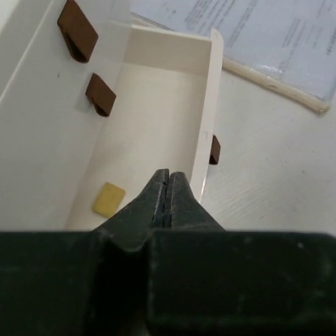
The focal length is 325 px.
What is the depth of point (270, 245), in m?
0.034
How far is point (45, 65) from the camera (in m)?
0.183
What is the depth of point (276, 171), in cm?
38.0
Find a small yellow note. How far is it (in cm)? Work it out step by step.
Position in the image: (107, 197)
Edge pixels: (100, 215), (115, 186)
Span in pixels = √((115 - 100)² + (215 - 186)²) = 33 px
Physical span ≈ 3.4 cm
Depth = focal length × physical span / span in pixels = 325 × 3.4 / 33 = 33.5 cm
